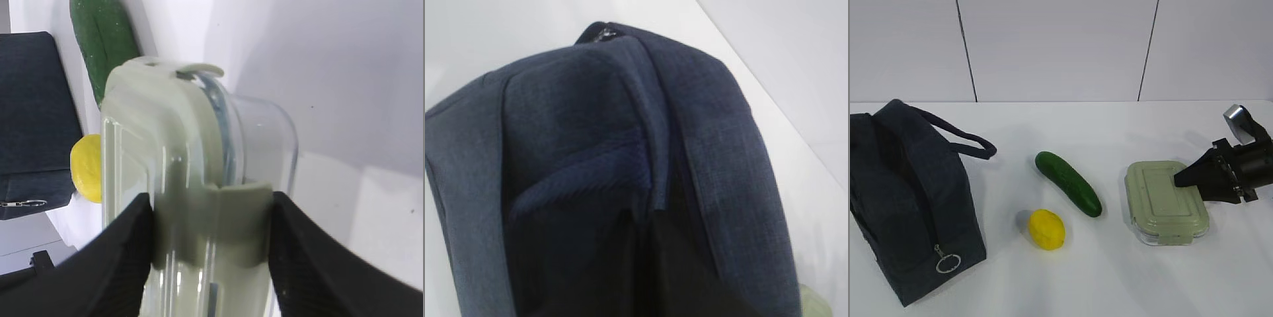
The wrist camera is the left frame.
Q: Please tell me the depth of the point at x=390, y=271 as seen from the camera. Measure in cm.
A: I'd say 12.8cm.
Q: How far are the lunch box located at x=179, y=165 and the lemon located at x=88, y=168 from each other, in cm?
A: roughly 22.9cm
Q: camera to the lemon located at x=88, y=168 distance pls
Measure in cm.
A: The depth is 29.8cm.
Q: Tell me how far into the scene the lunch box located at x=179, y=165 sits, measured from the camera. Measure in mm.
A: 94mm or so.
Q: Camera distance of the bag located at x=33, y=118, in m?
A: It's roughly 0.388m from the lens.
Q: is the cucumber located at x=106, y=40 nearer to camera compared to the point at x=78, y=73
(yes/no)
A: yes
